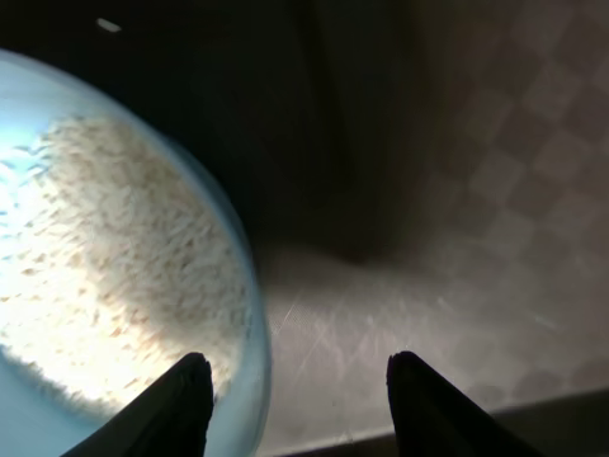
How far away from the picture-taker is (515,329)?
0.415 ft

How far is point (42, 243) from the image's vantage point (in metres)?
0.120

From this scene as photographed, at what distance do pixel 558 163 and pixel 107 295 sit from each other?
0.135m

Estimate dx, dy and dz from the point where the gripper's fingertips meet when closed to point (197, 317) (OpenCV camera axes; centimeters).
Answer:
(-2.9, -0.7, 3.0)

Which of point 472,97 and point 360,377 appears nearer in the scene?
point 472,97

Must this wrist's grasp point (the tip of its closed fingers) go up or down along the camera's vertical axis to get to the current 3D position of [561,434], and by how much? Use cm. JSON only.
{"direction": "down", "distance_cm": 3.2}

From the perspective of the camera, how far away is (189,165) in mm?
114

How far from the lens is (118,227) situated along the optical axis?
11.8 cm

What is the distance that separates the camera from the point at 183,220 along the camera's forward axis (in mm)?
117

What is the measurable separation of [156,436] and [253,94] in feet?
0.278

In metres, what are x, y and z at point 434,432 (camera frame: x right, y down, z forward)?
(0.022, 0.034, 0.068)

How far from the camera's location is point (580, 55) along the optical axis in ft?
0.347

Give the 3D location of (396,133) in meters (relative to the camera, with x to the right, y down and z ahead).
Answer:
(0.025, -0.026, 0.113)

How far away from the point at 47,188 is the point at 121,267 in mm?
30

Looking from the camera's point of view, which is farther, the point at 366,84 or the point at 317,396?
the point at 317,396

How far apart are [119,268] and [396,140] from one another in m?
0.088

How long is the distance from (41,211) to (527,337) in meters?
0.150

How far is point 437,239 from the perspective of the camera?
0.394ft

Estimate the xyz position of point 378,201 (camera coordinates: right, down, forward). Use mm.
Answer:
(21, -8, 118)

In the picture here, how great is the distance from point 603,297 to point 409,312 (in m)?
0.057

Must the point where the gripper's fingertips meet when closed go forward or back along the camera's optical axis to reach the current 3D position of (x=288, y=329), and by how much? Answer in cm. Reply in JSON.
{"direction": "forward", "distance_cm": 3.5}

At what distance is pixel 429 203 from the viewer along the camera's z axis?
0.117m

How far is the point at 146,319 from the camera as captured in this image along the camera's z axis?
12.5cm

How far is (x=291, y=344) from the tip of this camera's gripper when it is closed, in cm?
3.6
